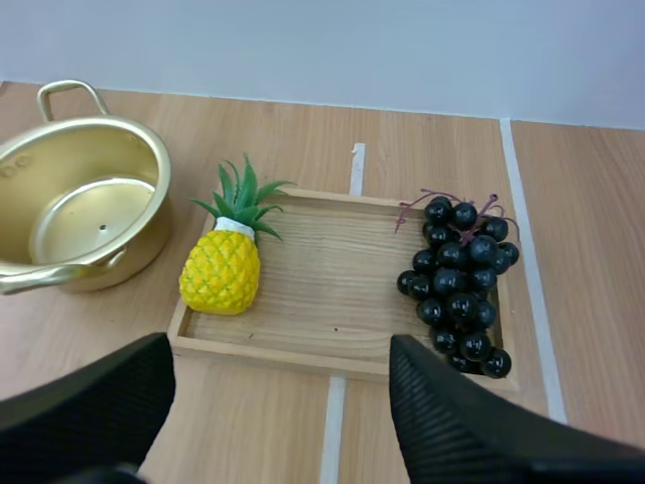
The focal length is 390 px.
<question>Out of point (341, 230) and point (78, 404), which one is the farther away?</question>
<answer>Point (341, 230)</answer>
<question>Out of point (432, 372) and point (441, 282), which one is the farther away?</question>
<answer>Point (441, 282)</answer>
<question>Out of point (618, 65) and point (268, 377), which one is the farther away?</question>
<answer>Point (618, 65)</answer>
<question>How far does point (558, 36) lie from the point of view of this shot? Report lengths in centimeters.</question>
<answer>36.5 cm</answer>
